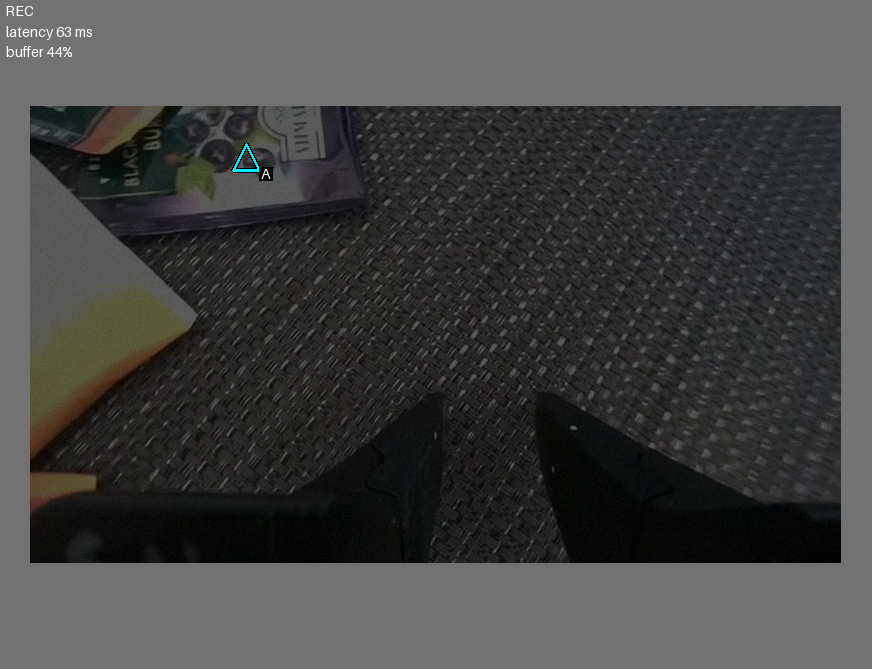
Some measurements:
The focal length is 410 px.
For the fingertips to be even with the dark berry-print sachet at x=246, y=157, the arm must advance 3.9 cm.
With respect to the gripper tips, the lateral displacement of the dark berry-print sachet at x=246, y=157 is 6.9 cm left.
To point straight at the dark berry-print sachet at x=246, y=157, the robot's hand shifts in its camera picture up.
